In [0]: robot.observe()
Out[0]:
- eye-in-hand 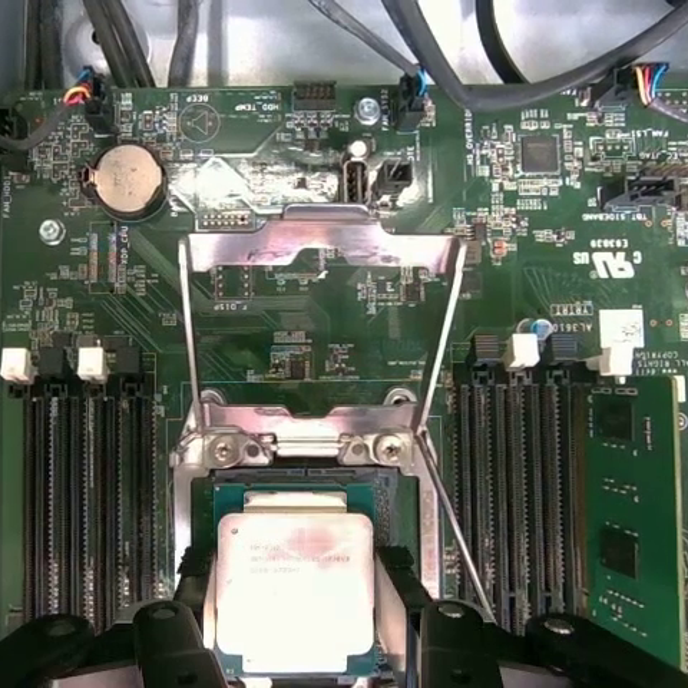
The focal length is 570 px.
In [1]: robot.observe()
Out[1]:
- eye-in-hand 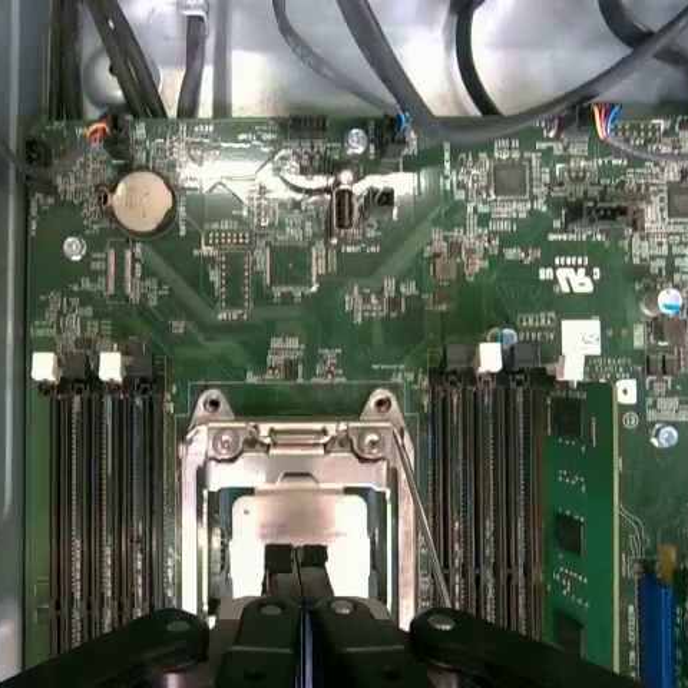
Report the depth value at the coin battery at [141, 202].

0.184 m

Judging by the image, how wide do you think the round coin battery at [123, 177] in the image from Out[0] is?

0.023 m

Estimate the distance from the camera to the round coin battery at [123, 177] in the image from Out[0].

0.164 m

